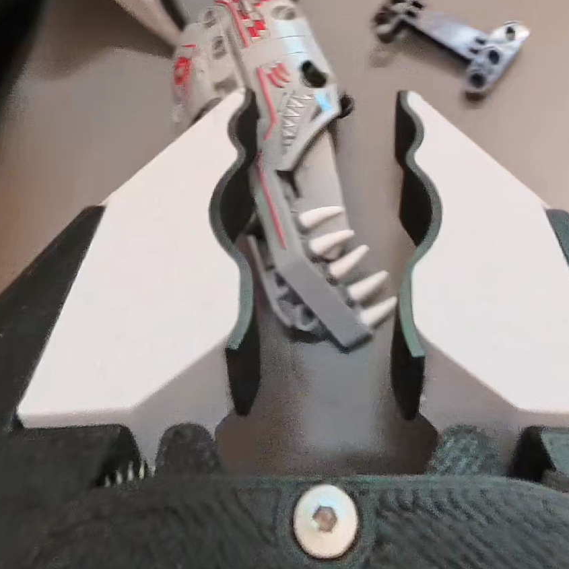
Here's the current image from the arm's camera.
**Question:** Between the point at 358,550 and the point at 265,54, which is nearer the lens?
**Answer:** The point at 358,550 is closer to the camera.

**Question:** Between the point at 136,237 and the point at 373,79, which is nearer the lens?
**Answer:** The point at 136,237 is closer to the camera.

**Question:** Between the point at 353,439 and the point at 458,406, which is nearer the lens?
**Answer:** The point at 458,406 is closer to the camera.

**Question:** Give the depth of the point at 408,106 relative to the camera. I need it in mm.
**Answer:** The point at 408,106 sits about 114 millimeters away.

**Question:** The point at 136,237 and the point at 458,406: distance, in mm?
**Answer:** Best guess: 53 millimeters.

